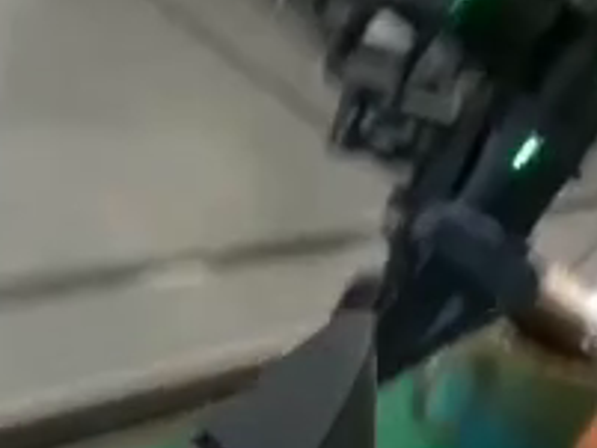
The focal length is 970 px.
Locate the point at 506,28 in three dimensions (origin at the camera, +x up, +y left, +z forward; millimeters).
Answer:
(85, -91, 409)

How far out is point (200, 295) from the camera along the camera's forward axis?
2.414 m

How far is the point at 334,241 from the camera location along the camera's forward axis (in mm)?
2930

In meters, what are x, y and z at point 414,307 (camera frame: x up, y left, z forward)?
(-0.037, -0.052, 0.427)

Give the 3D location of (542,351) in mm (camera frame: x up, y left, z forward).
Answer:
(-87, -168, 649)

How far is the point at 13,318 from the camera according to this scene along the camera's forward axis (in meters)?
2.082

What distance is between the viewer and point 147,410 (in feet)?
1.902

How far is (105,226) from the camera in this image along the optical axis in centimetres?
252.2

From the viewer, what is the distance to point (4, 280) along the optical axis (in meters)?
2.185

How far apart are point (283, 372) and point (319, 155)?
134.40 inches

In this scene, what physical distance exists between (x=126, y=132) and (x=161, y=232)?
58.9 cm

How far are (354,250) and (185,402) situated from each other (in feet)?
7.712

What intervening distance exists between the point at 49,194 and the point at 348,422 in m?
2.574

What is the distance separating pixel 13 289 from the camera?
7.117ft

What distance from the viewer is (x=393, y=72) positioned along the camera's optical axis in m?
0.417

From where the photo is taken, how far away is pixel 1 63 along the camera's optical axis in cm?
317.7
